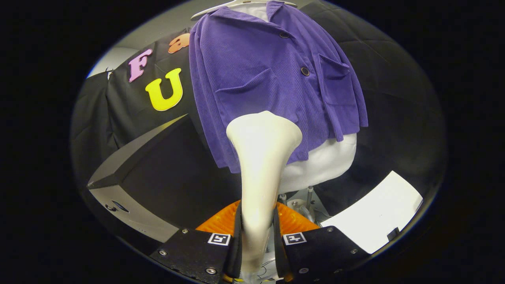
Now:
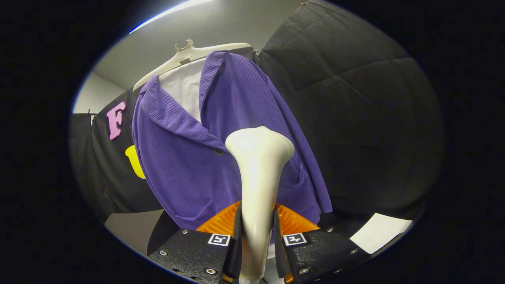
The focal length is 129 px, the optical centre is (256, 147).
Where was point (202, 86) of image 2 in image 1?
[270, 10]
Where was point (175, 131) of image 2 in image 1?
[250, 22]
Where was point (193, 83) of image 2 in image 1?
[259, 10]
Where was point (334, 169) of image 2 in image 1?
hidden
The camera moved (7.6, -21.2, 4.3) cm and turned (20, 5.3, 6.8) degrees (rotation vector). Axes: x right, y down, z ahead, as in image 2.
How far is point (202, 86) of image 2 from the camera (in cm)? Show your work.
Match in image 1: (270, 10)
Lens distortion: too large to triangulate
Depth ≈ 20.7 cm
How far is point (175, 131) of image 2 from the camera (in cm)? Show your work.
Match in image 1: (250, 22)
Lens distortion: too large to triangulate
Depth ≈ 18.9 cm
